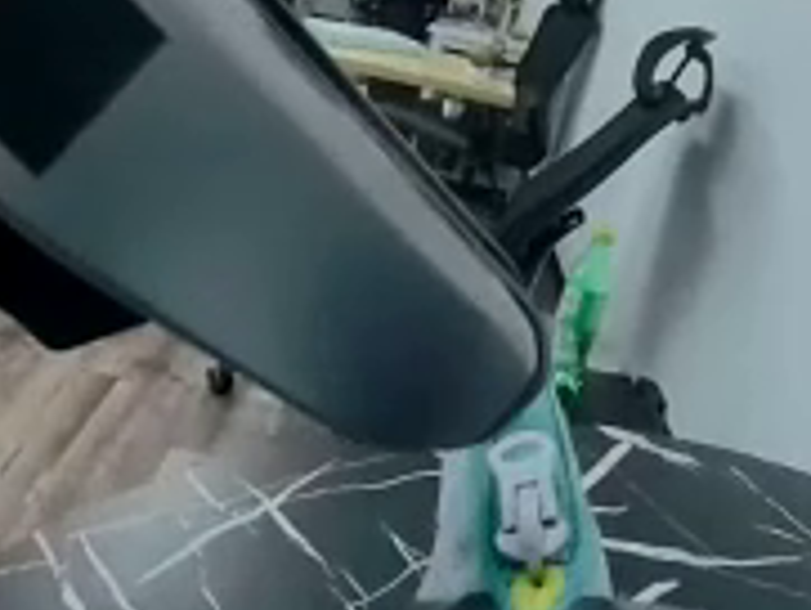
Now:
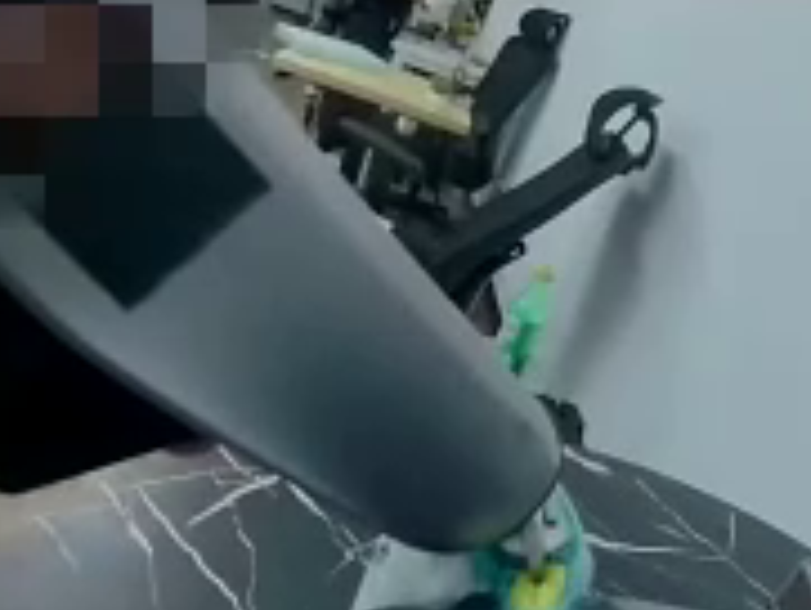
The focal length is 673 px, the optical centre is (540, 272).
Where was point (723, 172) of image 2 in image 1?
[785, 113]
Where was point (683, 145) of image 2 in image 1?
[742, 85]
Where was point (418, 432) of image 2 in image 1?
moved
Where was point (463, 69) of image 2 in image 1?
[502, 44]
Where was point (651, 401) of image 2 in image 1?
[736, 372]
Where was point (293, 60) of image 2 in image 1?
[321, 53]
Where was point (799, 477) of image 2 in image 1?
out of view
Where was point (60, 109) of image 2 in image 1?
moved
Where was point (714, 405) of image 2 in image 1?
[810, 368]
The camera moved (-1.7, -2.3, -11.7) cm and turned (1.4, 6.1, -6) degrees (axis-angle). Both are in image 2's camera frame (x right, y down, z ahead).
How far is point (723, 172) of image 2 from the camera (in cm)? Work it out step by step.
In image 1: (785, 113)
Lens distortion: too large to triangulate
Estimated depth ≈ 122.1 cm
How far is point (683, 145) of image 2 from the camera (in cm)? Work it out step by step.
In image 1: (742, 85)
Lens distortion: too large to triangulate
Estimated depth ≈ 142.0 cm
